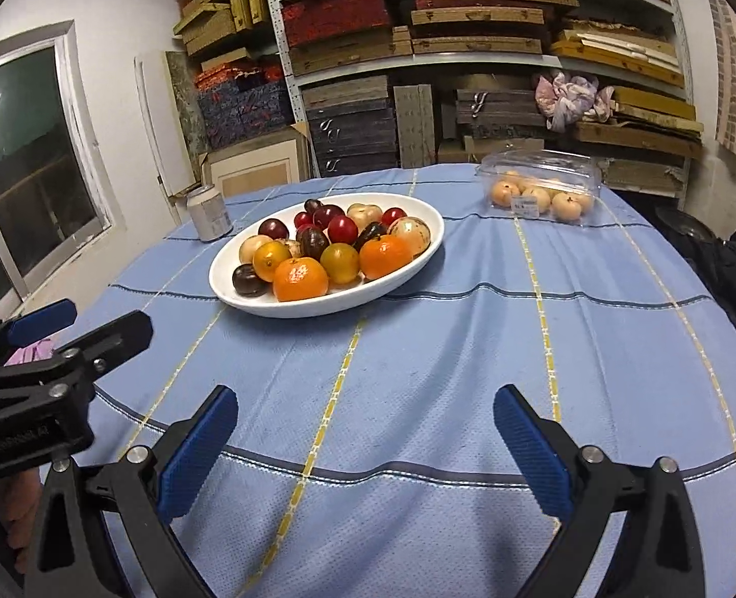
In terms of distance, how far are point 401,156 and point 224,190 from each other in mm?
893

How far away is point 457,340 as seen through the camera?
8.91 inches

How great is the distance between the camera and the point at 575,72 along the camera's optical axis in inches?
32.56

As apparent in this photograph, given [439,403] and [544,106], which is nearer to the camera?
[439,403]

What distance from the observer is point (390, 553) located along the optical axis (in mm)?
117

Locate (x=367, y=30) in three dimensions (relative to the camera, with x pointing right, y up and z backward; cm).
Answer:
(0.3, 108.0, -92.2)

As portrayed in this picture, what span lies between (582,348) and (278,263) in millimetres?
263

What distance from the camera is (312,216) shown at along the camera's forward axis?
39.4 centimetres

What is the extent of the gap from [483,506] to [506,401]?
0.076 metres

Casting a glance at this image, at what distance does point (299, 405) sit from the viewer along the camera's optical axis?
20.3 centimetres

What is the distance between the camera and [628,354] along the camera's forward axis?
6.88 inches

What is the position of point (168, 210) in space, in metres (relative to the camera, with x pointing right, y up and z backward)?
(-1.017, 0.455, -1.321)

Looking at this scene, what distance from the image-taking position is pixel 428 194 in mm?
477

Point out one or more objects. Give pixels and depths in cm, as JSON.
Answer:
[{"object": "blue checked cloth", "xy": [472, 348], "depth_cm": 21.7}, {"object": "white plate", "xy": [397, 281], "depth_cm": 25.3}, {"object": "silver drink can", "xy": [210, 214], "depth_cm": 46.4}]

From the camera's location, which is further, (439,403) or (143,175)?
(143,175)

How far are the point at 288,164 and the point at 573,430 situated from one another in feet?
4.654

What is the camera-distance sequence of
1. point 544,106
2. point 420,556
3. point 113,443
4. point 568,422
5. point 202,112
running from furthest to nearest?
point 202,112 → point 544,106 → point 113,443 → point 568,422 → point 420,556

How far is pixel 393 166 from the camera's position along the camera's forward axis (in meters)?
1.329
